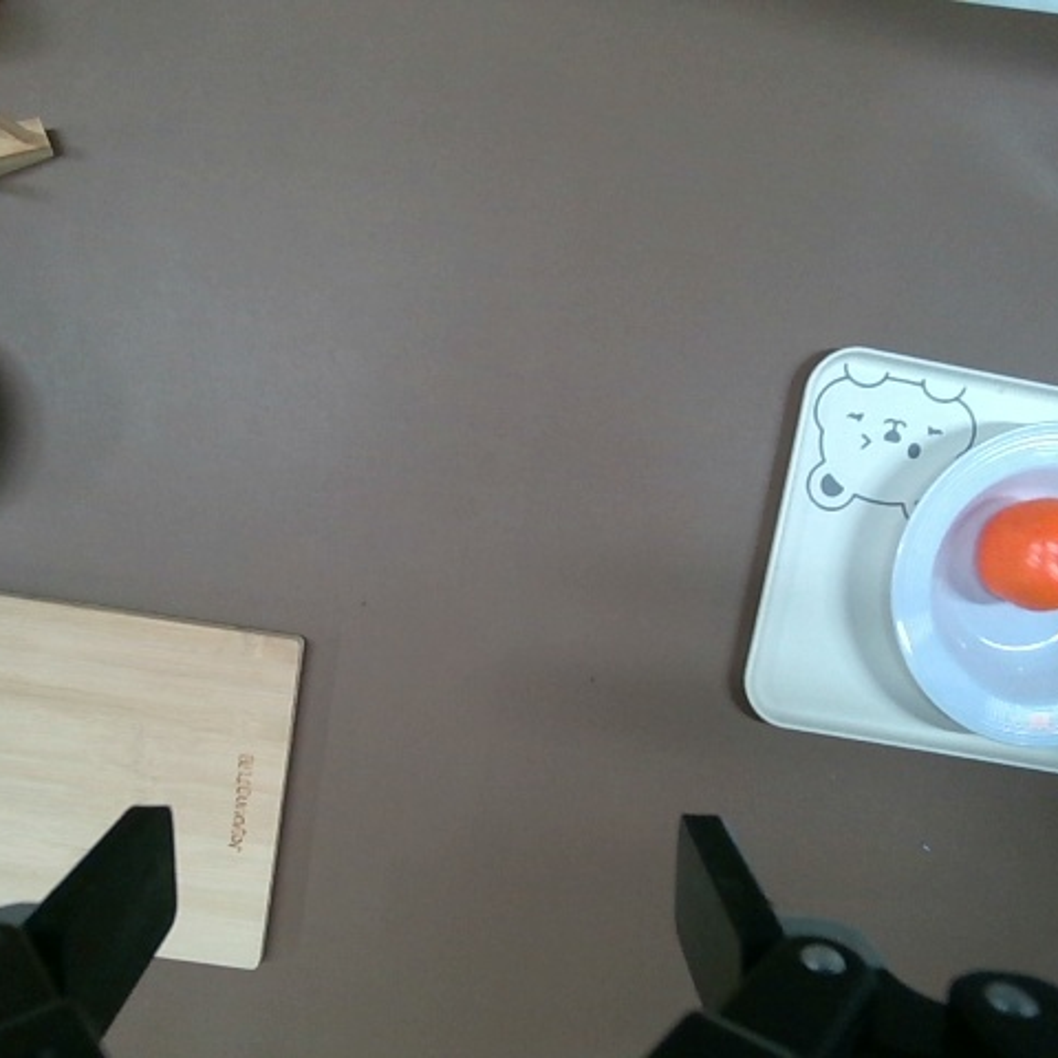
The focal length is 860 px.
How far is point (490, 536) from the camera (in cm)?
58.9
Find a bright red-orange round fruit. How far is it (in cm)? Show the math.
Pixel: (1043, 556)
Edges: (1044, 499), (1044, 609)
Span in pixels = 609 - 499 = 110 px
Physical span: about 7.4 cm
Distance from the camera = focal length * physical span / span in pixels = 860 * 7.4 / 110 = 57.9 cm
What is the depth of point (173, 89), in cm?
55.6
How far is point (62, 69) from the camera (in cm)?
55.3
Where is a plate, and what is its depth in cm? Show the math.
Pixel: (1030, 677)
Edges: (1034, 426), (1034, 743)
Span in pixels = 743 - 426 = 317 px
Physical span: about 22.5 cm
Distance from the camera = focal length * physical span / span in pixels = 860 * 22.5 / 317 = 61.0 cm
